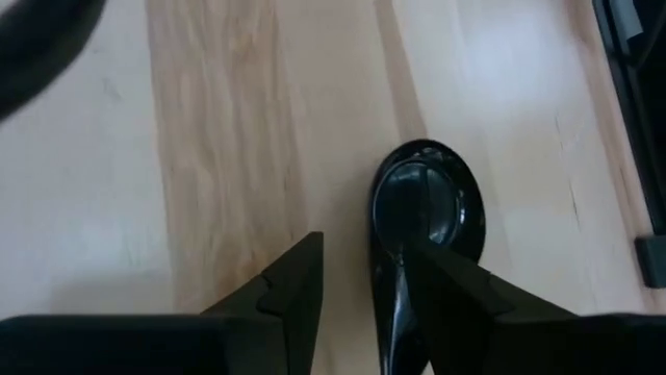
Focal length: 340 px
<question>how much do we translate the arm in the plane at right angles to the fingers to target the glossy black teardrop plate @ column 432, row 203
Answer in a sentence.</question>
<answer>Aiming the tool tip at the glossy black teardrop plate @ column 432, row 203 without moving forward requires 2.5 cm to the right and 0.9 cm up.</answer>
<question>If we only count the gripper's forward direction, how far is the glossy black teardrop plate @ column 432, row 203 from the fingertips? Answer in a sentence.</question>
<answer>The axial distance from the jaws to the glossy black teardrop plate @ column 432, row 203 is 1.8 cm.</answer>
